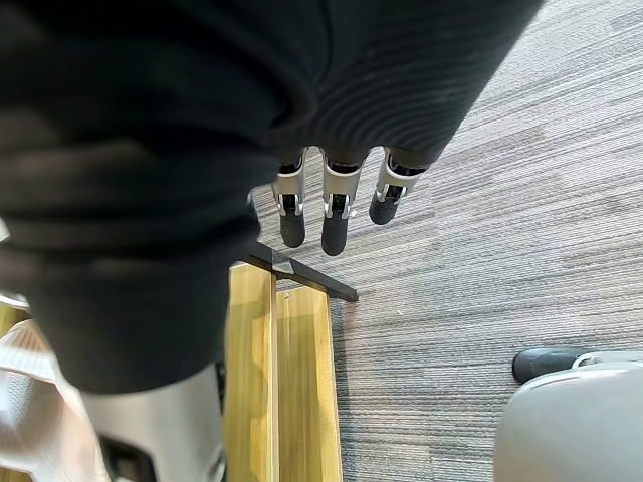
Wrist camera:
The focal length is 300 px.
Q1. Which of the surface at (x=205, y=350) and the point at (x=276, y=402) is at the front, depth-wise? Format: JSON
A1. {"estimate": "surface at (x=205, y=350)"}

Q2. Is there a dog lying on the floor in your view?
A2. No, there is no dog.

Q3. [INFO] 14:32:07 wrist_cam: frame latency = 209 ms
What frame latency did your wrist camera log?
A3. The logged frame latency was 209 ms.

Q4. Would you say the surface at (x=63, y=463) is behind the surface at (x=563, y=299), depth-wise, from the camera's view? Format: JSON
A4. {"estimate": false}

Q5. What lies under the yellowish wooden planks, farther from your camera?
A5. The grey carpet floor.

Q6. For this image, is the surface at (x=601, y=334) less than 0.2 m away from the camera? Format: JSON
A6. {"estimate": false}

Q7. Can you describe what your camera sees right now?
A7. I see black and silver robotic fingers and a dark sleeve-like covering above a grey striped carpet, with yellowish wooden planks joined to a black bar at the bottom and a pale rounded object at the lower right.

